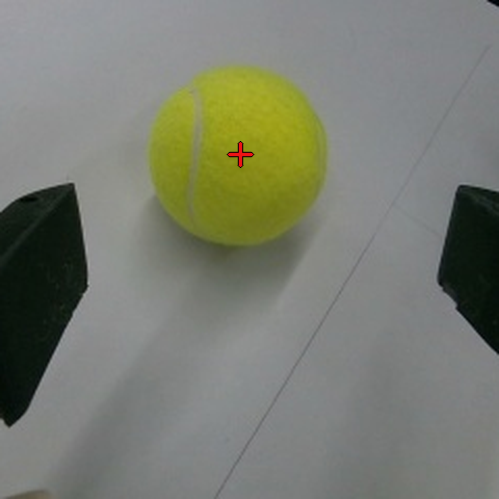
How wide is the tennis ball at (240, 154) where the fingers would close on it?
About 0.063 m.
